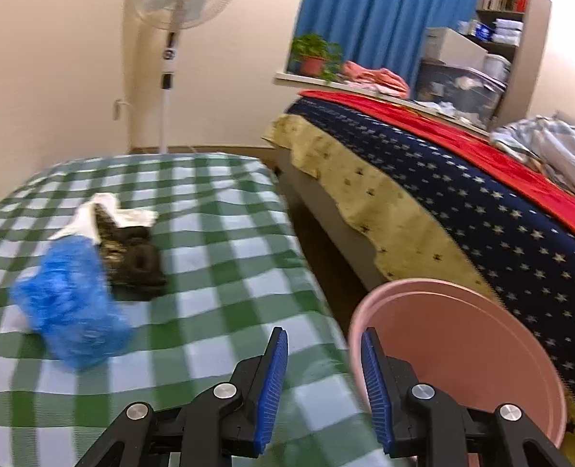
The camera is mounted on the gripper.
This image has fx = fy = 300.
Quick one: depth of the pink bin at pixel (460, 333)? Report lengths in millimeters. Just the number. 310
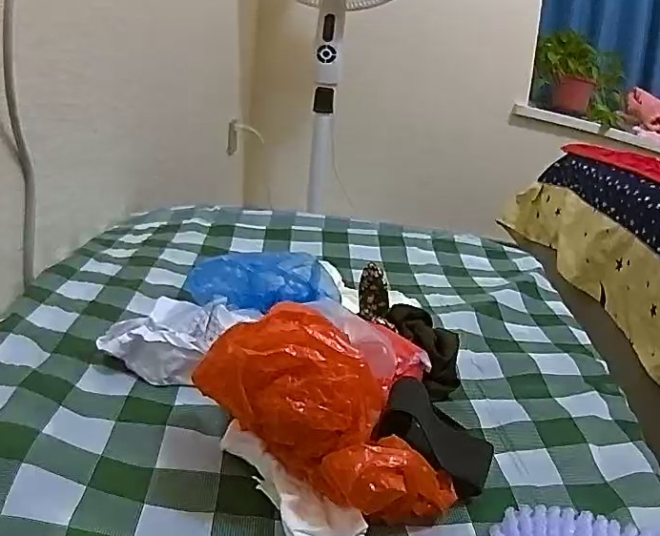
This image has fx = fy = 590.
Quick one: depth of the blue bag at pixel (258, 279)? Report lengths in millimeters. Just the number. 357
